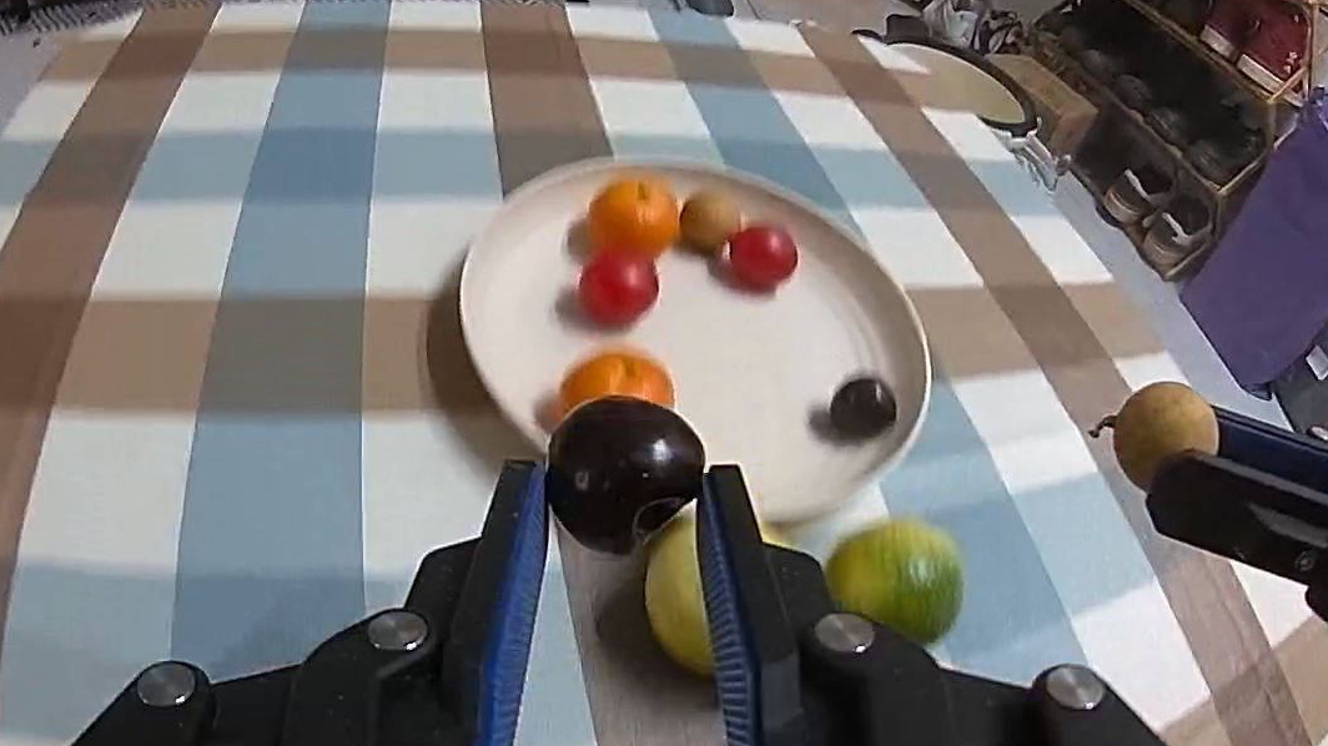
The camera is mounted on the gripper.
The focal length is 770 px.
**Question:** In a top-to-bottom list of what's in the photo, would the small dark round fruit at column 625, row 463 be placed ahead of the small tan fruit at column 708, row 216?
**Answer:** no

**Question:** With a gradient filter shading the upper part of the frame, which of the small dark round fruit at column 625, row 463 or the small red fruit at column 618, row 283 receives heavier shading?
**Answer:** the small red fruit

